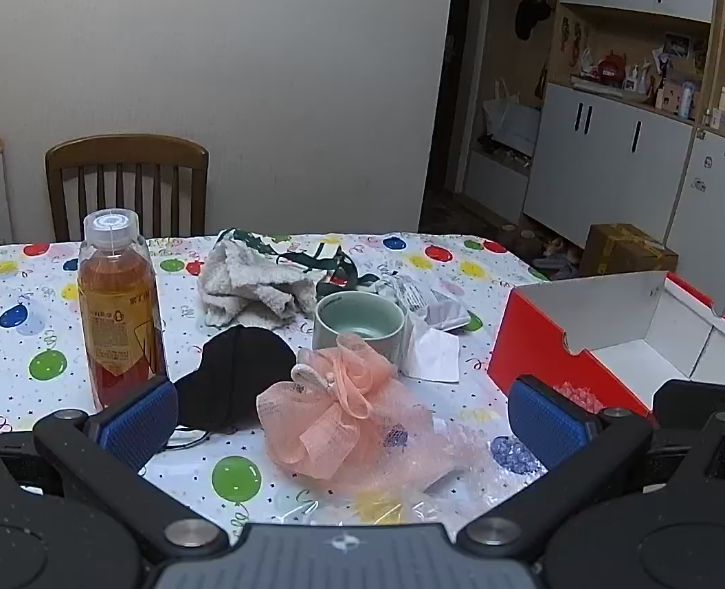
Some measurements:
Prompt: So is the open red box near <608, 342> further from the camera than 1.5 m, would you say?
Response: no

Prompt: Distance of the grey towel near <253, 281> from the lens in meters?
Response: 0.58

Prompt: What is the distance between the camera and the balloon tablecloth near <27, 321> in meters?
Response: 0.52

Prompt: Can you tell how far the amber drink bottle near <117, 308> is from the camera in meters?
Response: 0.36

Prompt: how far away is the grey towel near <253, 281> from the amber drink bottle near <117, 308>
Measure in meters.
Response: 0.23

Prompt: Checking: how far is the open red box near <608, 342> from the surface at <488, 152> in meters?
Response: 2.84

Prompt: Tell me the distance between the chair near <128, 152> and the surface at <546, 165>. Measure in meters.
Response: 2.28

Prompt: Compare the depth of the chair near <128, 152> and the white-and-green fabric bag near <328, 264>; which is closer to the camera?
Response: white-and-green fabric bag

